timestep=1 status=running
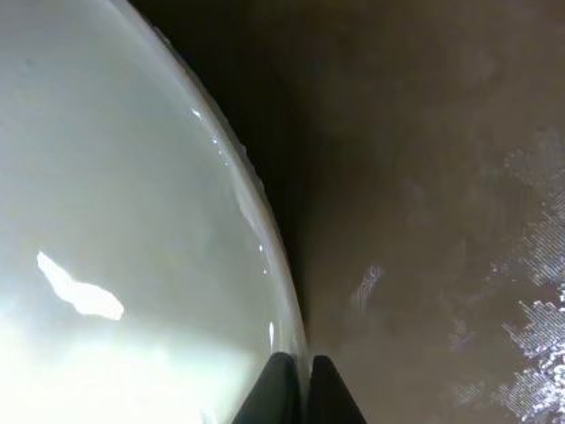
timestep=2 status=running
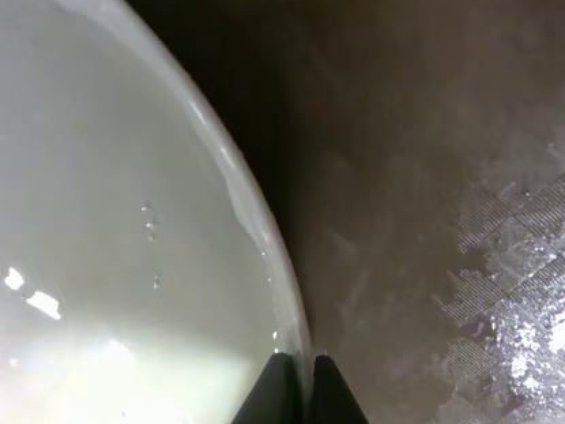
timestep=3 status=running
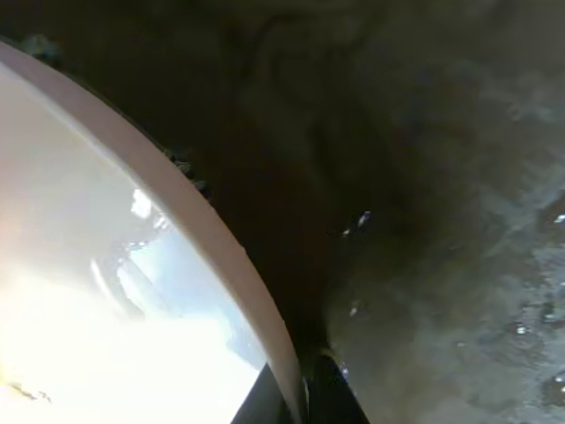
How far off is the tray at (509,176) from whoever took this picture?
About 0.070 m.
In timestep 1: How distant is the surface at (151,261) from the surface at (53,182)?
About 0.028 m.
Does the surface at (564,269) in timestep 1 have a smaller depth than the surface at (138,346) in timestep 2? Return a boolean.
True
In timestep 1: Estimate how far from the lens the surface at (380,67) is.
About 0.082 m.
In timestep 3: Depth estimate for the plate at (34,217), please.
About 0.113 m.
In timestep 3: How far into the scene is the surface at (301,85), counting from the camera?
About 0.076 m.
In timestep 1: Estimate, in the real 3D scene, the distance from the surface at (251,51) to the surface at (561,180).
About 0.065 m.
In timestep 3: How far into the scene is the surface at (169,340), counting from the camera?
About 0.115 m.
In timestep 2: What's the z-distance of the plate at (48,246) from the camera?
About 0.106 m.
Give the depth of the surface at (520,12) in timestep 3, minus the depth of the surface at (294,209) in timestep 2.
-0.033 m.
